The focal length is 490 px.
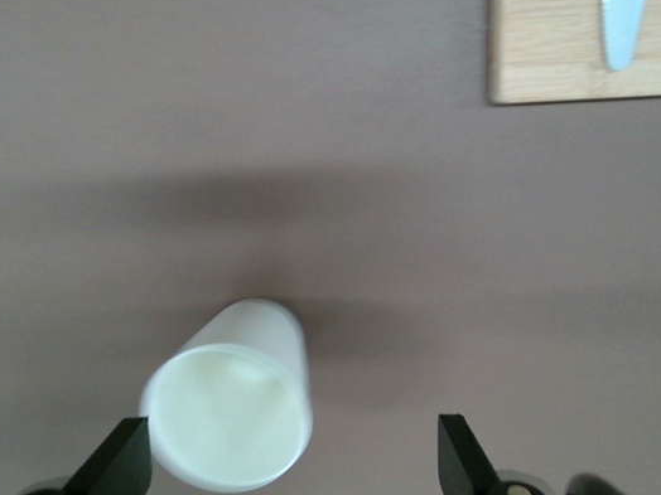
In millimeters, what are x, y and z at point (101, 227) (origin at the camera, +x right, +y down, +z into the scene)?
(-134, -12, 284)

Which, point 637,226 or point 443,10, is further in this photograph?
point 637,226

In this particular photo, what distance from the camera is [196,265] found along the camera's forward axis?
0.949ft

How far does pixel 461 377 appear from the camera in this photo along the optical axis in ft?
0.998

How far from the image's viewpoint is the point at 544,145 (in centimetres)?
26.4

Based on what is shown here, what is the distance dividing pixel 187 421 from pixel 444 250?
0.543 feet

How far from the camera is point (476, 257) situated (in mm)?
283

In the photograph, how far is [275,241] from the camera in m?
0.284

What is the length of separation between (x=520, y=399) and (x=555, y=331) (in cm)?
5.0

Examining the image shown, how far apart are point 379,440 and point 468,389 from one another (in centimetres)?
6.7

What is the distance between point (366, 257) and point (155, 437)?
5.69 inches

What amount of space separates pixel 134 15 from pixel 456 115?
0.582 ft

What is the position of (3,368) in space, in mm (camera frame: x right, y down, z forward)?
(-213, 79, 312)

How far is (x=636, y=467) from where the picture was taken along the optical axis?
0.319 metres

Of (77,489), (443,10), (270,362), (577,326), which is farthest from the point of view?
(577,326)

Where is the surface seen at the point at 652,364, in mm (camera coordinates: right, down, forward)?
(197, 72, 298)

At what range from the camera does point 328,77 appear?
0.258 m

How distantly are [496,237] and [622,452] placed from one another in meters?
0.172

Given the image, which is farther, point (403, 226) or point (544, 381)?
point (544, 381)

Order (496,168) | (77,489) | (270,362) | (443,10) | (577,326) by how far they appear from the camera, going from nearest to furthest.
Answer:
(77,489)
(270,362)
(443,10)
(496,168)
(577,326)

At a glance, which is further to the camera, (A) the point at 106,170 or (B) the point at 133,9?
(A) the point at 106,170

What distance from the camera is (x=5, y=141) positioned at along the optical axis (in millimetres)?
272

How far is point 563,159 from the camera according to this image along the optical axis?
10.47 inches
